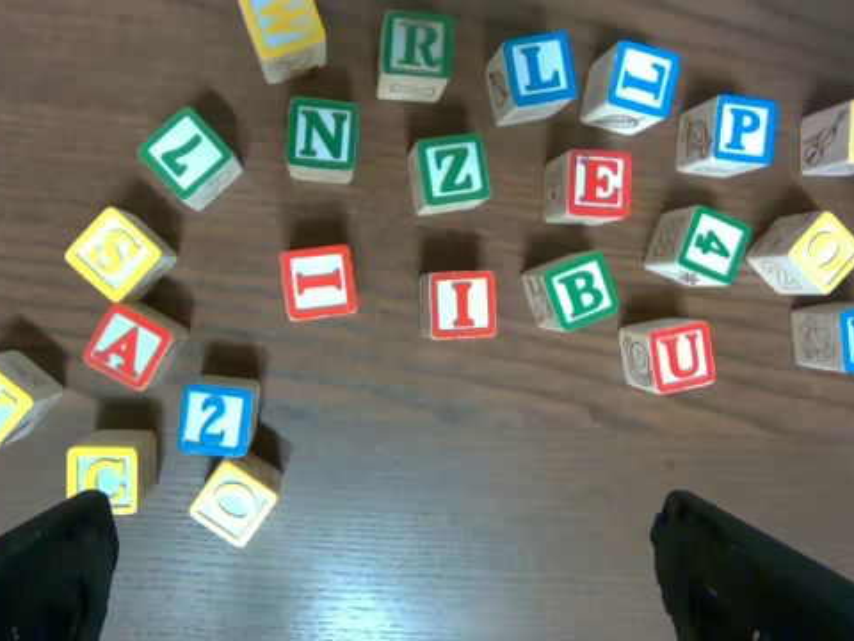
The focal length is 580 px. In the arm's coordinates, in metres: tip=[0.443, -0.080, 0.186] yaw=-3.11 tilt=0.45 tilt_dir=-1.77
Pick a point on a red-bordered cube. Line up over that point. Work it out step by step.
Red-bordered cube: at (317, 278)
Spot straight below the gripper: (333, 382)
Error right in the image ~ -0.008 m
Error up in the image ~ 0.049 m
Image right, in the arm's axes = (cos(yaw), sin(yaw)) = (cos(-3.11), sin(-3.11)) = (-1.000, -0.032)
Image up, in the arm's axes = (-sin(yaw), cos(yaw)) = (0.032, -1.000)
Move = error right * image right + error up * image up = -0.008 * (-1.000, -0.032) + 0.049 * (0.032, -1.000) = (0.010, -0.049) m
Target = tip + move = (0.443, -0.080) + (0.010, -0.049) = (0.453, -0.129) m
Distance to move = sqrt(0.010**2 + (-0.049)**2) = 0.050 m
Lined up before the move (within 0.02 m)? 0.050 >= 0.02, so no
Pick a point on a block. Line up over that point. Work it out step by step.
Block: at (2, 394)
Spot straight below the gripper: (333, 382)
Error right in the image ~ -0.141 m
Error up in the image ~ -0.002 m
Image right, in the arm's axes = (cos(yaw), sin(yaw)) = (cos(-3.11), sin(-3.11)) = (-1.000, -0.032)
Image up, in the arm's axes = (-sin(yaw), cos(yaw)) = (0.032, -1.000)
Move = error right * image right + error up * image up = -0.141 * (-1.000, -0.032) + (-0.002) * (0.032, -1.000) = (0.141, 0.007) m
Target = tip + move = (0.443, -0.080) + (0.141, 0.007) = (0.584, -0.073) m
Distance to move = sqrt(0.141**2 + 0.007**2) = 0.141 m
Lined up before the move (within 0.02 m)? 0.141 >= 0.02, so no
